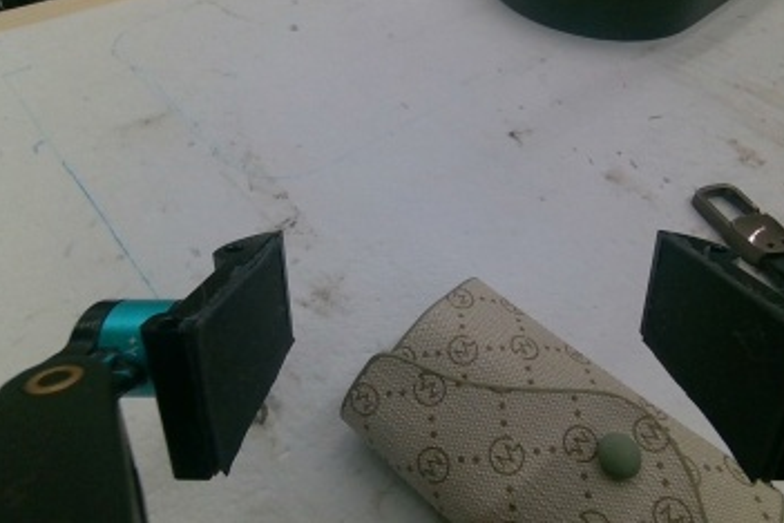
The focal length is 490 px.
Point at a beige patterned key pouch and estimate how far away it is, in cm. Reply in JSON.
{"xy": [555, 432], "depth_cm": 11.9}
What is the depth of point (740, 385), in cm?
7.6
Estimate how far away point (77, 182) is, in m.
0.20
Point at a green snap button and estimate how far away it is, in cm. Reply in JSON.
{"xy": [619, 457], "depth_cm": 11.4}
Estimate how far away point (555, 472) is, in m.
0.11
